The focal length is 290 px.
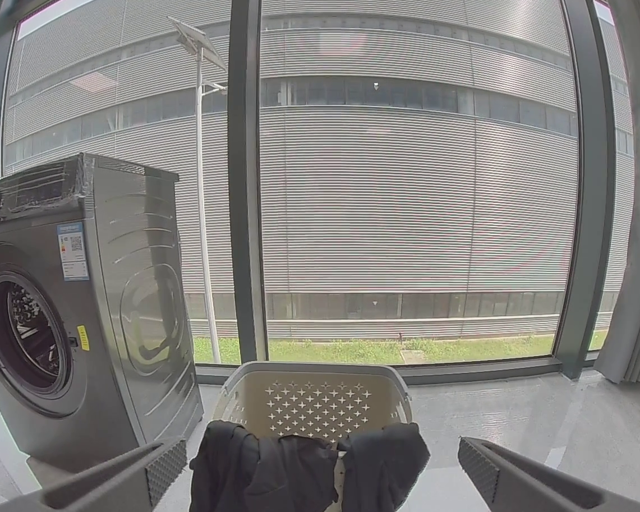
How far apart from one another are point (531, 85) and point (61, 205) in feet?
5.43

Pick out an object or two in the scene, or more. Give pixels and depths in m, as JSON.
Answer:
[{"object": "laundry basket", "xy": [315, 402], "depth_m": 0.670}, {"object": "black clothes", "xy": [303, 476], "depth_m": 0.395}]

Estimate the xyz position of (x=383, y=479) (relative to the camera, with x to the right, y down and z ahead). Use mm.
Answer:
(107, 359, 384)

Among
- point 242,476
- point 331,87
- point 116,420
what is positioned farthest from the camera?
point 331,87

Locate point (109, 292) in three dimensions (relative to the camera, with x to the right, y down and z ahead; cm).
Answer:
(-42.9, 6.5, 50.7)

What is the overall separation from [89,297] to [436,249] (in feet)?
3.73

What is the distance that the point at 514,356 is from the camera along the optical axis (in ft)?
4.03

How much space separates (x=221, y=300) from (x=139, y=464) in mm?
1130

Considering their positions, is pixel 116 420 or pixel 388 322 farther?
pixel 388 322

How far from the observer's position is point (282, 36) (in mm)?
1006

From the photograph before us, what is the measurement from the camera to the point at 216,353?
1168 mm

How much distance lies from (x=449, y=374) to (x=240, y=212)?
108.5 centimetres

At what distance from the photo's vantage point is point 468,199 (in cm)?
110.4

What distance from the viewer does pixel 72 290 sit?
463 millimetres

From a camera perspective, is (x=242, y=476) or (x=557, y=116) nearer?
(x=242, y=476)

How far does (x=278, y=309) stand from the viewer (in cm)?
118.3

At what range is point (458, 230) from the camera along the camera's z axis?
1.12m

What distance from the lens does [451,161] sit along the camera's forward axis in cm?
107.9
